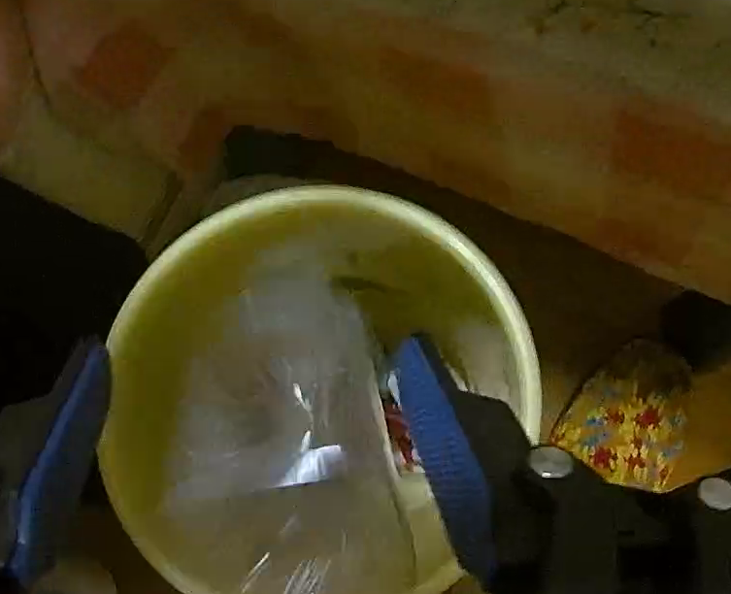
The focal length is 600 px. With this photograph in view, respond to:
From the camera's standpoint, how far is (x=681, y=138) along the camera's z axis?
20.9 cm

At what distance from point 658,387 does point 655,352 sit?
1.32 inches

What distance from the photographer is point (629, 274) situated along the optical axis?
0.501 meters

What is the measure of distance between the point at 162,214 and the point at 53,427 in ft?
1.476

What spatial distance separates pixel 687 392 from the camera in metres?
0.442

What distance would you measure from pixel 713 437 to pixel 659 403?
7.1cm

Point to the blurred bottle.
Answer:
(284, 445)

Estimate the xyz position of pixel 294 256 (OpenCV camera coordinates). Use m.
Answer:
(-0.042, -0.024, 0.358)

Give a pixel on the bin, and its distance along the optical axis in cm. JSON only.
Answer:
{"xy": [158, 318], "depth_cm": 31.2}

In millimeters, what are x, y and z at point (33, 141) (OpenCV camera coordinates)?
(-210, -96, 328)

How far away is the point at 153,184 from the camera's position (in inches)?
18.56

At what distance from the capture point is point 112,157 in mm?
409

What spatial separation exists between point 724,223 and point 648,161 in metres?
0.059

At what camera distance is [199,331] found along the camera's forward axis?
1.142 ft

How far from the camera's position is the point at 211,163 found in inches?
18.53

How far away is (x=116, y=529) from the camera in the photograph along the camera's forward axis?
50.9 centimetres

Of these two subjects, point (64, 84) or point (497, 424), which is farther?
point (64, 84)

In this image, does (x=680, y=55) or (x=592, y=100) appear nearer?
(x=680, y=55)

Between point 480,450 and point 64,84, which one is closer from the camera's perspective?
point 480,450
